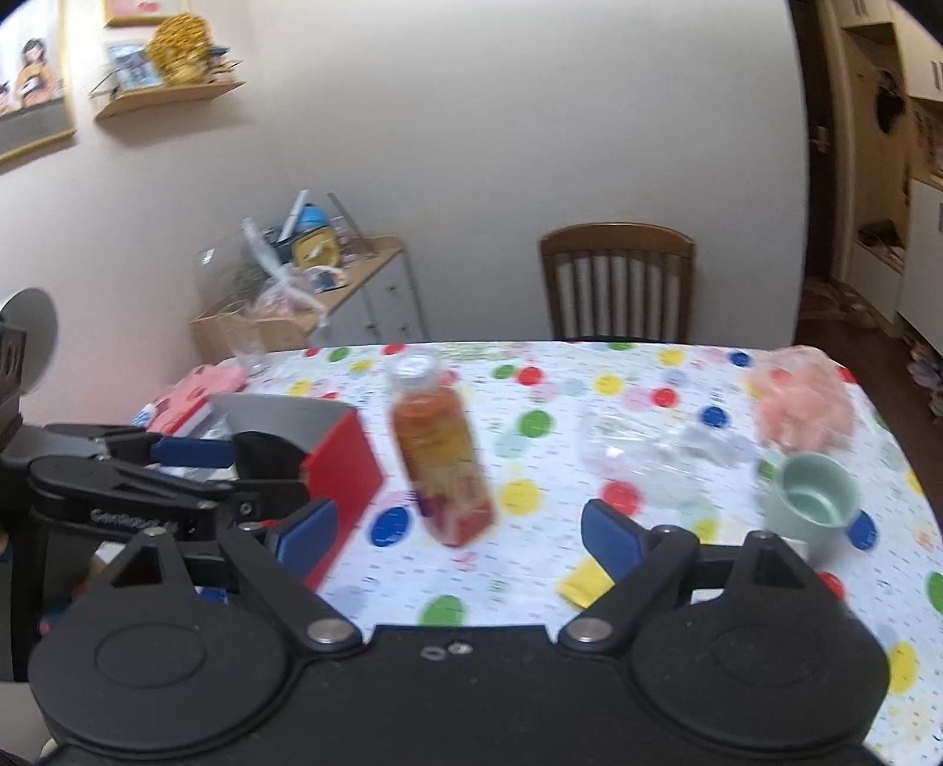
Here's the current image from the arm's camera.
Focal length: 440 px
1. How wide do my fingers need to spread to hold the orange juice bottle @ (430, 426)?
2.3 inches
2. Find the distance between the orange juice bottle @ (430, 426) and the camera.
13.0 inches
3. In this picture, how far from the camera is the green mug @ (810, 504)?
12.0 inches
